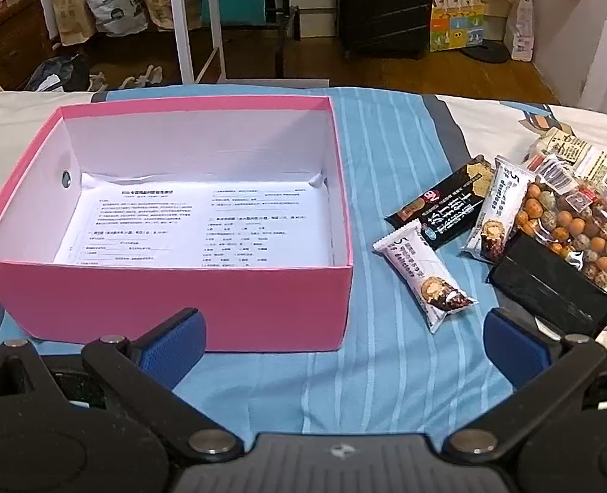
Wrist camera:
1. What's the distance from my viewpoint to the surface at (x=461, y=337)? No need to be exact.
The depth is 34 cm.
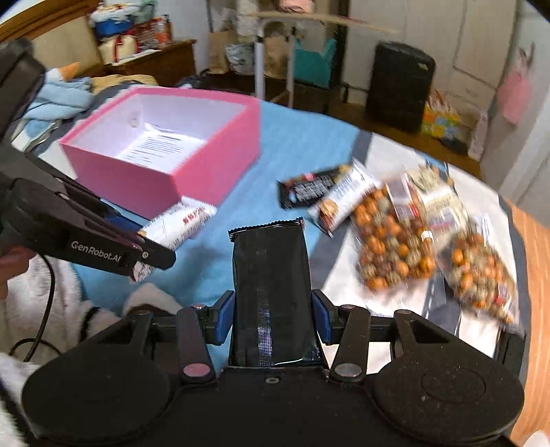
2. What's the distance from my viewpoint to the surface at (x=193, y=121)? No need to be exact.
The depth is 42 cm.
